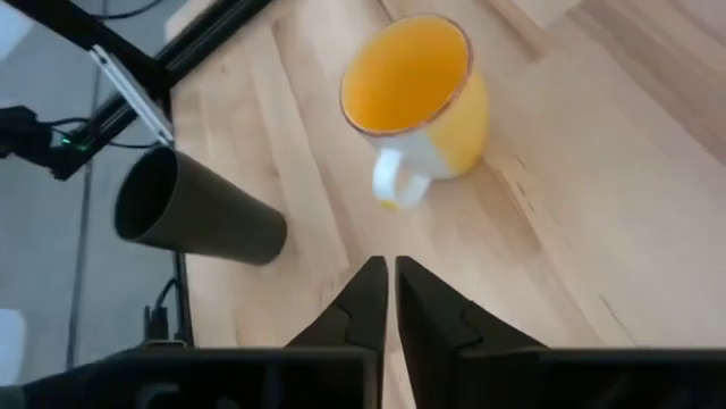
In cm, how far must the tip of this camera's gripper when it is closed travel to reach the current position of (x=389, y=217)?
20.8

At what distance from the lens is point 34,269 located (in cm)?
227.4

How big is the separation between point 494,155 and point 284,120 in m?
0.241

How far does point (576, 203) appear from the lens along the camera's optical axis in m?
0.251

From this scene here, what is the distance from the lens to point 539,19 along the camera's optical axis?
30.9 cm

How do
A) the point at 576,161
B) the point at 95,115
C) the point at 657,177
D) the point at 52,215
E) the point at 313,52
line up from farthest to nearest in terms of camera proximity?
the point at 52,215 → the point at 95,115 → the point at 313,52 → the point at 576,161 → the point at 657,177

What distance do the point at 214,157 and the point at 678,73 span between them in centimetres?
45.4

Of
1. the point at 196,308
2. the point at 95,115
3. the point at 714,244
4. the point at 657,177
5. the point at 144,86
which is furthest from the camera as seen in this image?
the point at 95,115

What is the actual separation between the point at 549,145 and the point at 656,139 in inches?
2.49

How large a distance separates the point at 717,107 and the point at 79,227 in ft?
8.919

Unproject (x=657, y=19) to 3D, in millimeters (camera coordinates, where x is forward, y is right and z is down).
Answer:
(264, 216, -136)

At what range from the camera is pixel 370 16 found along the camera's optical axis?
1.351 feet

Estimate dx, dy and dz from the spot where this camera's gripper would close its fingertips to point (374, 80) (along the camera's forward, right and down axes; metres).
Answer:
(0.144, 0.000, -0.107)

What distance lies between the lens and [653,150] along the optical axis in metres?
0.239

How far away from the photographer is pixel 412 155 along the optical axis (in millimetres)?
235

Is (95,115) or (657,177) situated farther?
(95,115)

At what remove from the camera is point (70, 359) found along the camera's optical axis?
179.3 cm

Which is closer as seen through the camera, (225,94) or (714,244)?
(714,244)

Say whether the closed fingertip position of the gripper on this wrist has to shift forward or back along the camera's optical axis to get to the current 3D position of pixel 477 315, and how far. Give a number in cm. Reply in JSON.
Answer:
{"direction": "back", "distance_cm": 3.8}

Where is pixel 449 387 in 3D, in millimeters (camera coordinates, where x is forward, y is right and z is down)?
(68, 17, 33)

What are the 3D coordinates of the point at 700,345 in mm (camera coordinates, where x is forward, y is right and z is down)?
(200, 187, 75)

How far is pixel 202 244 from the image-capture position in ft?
0.956

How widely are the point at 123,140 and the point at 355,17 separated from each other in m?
0.447

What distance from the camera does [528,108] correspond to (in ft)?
0.949

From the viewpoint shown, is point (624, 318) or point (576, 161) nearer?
point (624, 318)

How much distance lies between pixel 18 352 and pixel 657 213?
288.1cm

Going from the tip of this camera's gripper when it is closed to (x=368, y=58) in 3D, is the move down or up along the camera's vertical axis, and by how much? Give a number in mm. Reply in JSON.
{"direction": "up", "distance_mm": 119}
